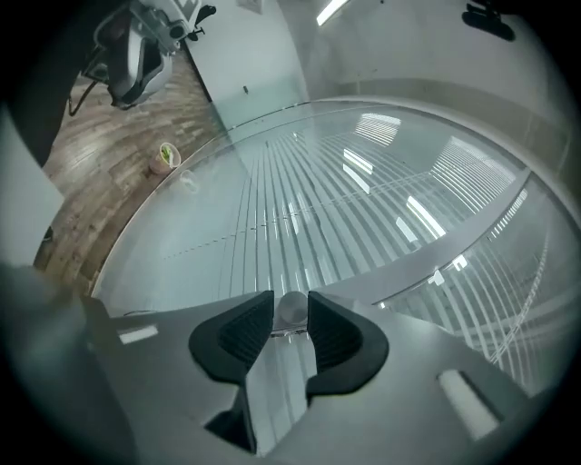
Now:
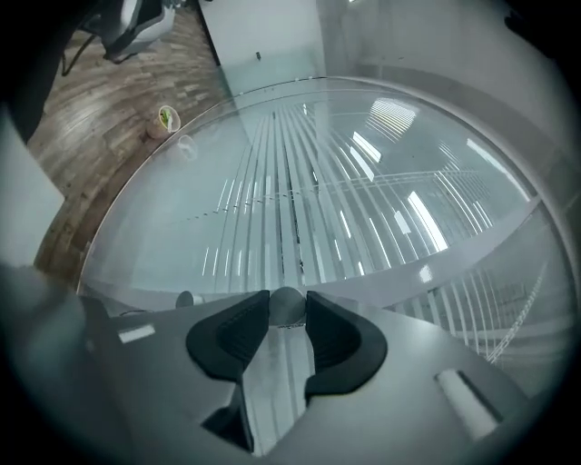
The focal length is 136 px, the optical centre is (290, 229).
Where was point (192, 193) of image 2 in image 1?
[198, 224]
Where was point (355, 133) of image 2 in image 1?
[345, 150]
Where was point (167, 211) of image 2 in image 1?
[175, 241]
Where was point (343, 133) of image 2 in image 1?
[334, 152]
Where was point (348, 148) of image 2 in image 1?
[340, 166]
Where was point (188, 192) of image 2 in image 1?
[194, 223]
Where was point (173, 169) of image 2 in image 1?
[178, 202]
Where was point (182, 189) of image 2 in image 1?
[187, 220]
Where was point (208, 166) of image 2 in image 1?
[211, 197]
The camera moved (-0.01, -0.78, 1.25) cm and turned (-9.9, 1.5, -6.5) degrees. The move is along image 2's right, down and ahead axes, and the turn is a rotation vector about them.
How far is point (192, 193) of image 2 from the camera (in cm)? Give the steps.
Same point in image 1: (198, 224)
Lens distortion: too large to triangulate
Depth: about 30.2 cm
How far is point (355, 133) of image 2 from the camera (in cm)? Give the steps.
Same point in image 1: (345, 150)
Lens distortion: too large to triangulate
Depth: about 31.3 cm
